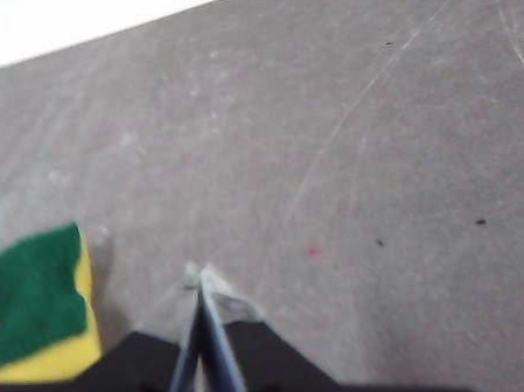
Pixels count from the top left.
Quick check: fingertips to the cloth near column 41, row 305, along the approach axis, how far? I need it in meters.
0.135
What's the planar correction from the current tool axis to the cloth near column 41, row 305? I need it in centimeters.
left by 8.9, down by 9.9
